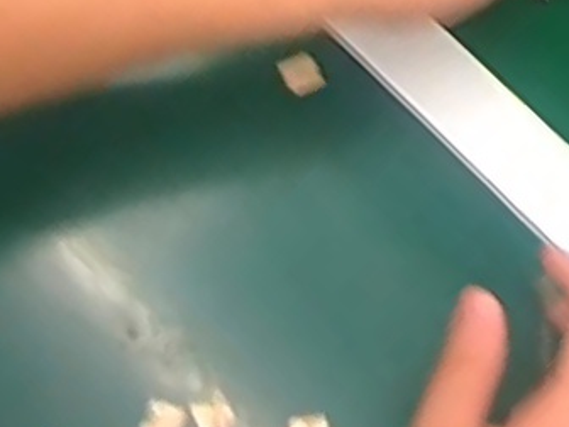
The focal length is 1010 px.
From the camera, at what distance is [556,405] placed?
13.70 inches

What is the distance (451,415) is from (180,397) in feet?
0.41

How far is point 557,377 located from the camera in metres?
0.35

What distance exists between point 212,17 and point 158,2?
0.075 feet

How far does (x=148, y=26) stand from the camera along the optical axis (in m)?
0.39

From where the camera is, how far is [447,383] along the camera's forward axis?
0.36m

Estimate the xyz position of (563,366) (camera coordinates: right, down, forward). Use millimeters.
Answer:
(96, 53, 351)

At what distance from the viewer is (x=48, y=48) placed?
37.7cm

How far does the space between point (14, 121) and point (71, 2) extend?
5.58 inches

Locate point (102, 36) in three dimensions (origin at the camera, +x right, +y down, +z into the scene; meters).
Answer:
(-0.069, -0.067, 0.384)

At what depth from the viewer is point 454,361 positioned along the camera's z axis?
1.196ft

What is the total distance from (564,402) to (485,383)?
0.091ft

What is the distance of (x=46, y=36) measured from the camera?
375 mm

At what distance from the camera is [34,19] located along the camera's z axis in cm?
36.9

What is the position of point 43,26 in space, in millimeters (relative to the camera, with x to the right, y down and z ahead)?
(-89, -69, 372)

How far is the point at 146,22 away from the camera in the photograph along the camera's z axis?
1.281 ft
